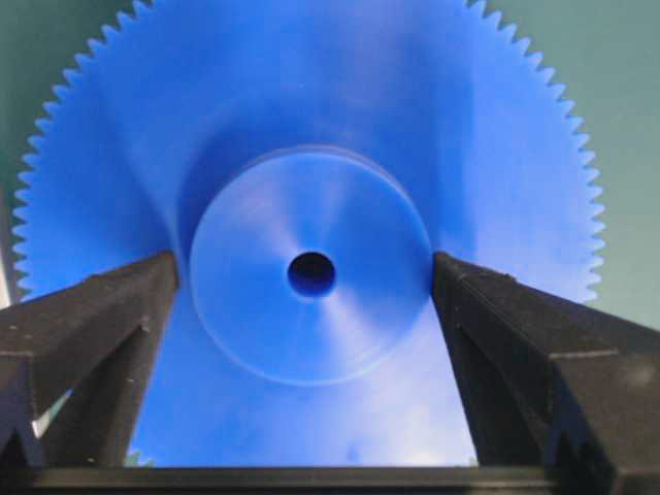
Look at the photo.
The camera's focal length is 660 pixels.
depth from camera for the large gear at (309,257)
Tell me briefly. 17.7 cm or so.
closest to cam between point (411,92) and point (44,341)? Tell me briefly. Point (44,341), by the look of it.
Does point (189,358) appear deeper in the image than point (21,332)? Yes
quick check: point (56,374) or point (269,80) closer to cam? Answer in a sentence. That's point (56,374).
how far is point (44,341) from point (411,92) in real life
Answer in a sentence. It comes to 10.7 cm.
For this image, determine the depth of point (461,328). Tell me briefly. 14.2 cm, roughly.
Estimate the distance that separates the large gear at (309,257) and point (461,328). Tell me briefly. About 5.0 cm.
